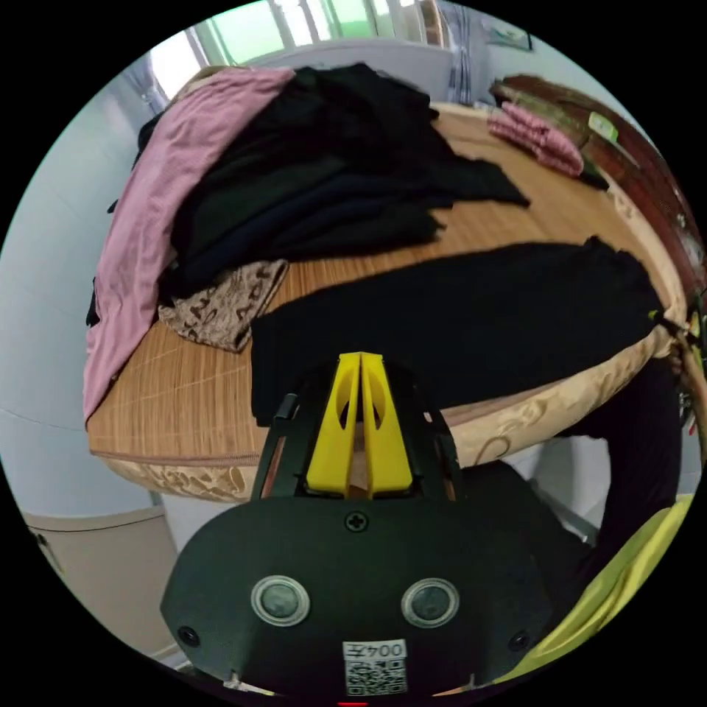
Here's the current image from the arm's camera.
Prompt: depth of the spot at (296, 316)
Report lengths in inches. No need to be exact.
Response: 12 in.

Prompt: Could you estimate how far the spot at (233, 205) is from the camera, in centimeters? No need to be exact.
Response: That's 27 cm.

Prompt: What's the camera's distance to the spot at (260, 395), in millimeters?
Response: The depth is 280 mm.

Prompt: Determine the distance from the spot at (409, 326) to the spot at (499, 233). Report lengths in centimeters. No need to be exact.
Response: Best guess: 32 cm.

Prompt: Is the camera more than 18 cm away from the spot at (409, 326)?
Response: yes

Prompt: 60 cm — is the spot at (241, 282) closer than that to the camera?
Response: yes

